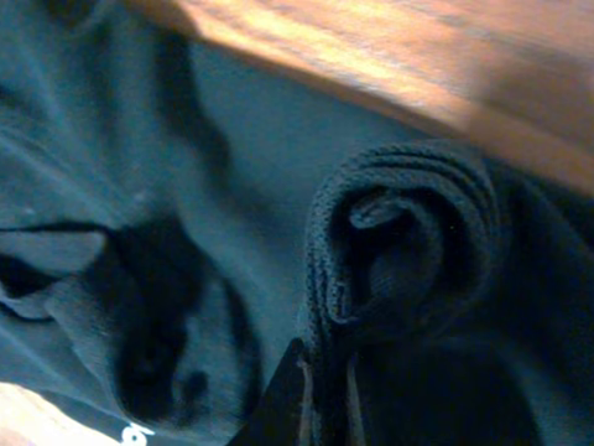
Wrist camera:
What's the distance between point (147, 218) and point (566, 394)? In cm, please. -> About 14.0 centimeters.
Roughly how much farther back than point (360, 405) is point (87, 126)? In cm, please. -> About 8.1 centimeters.
whats closer to the camera point (441, 114) or point (27, 294) -> Point (441, 114).
